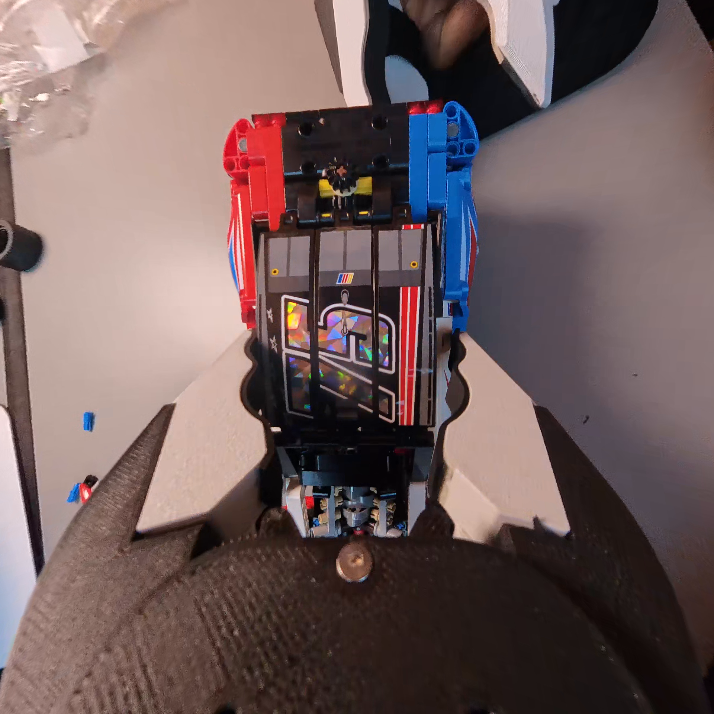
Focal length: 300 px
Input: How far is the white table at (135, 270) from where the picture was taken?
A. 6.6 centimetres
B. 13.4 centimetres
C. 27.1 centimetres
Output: C. 27.1 centimetres
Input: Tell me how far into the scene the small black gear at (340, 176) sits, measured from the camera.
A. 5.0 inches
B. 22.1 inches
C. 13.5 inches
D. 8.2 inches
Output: A. 5.0 inches
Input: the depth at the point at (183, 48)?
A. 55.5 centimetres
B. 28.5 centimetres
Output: B. 28.5 centimetres
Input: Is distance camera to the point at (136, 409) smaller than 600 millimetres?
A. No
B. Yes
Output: B. Yes
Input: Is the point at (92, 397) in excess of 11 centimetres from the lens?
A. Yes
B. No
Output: A. Yes
